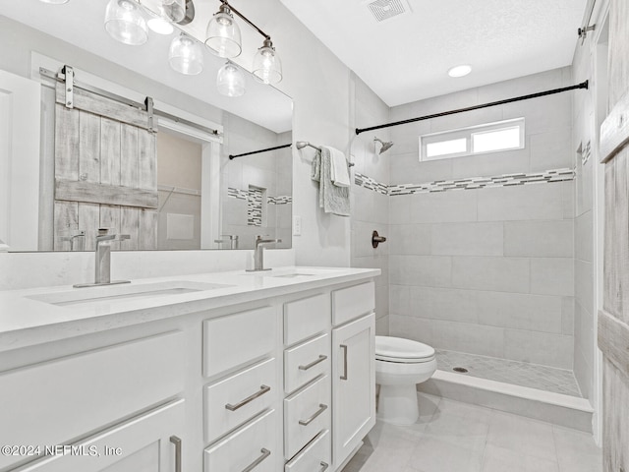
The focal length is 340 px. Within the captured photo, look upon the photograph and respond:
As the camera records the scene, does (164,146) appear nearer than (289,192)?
Yes

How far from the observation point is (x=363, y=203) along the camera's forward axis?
290 centimetres

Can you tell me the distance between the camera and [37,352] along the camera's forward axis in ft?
1.85

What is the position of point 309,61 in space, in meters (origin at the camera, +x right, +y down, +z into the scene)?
(-0.04, -1.14, 2.25)

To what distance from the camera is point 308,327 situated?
1.23 meters

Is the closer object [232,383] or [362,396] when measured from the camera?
[232,383]

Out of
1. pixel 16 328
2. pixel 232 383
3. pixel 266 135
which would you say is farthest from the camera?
pixel 266 135

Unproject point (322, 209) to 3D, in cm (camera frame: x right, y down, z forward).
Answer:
(6, -18, 234)

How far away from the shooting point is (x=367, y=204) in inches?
117

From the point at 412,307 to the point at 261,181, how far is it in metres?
2.07

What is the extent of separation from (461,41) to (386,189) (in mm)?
1362

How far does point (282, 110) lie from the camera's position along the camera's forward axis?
201 centimetres

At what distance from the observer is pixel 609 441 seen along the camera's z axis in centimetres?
85

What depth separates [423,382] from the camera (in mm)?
2219

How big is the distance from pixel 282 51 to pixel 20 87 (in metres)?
1.37

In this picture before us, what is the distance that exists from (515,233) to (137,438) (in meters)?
2.96

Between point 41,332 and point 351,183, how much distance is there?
2.35 meters

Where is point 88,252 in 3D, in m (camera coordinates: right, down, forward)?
(-0.75, 0.05, 1.14)

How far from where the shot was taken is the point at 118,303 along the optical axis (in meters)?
0.76

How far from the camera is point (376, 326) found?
3.09m

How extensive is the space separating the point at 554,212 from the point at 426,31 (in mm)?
1681

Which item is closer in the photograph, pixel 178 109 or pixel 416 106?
pixel 178 109

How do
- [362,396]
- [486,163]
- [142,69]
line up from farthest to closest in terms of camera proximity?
[486,163] > [362,396] > [142,69]
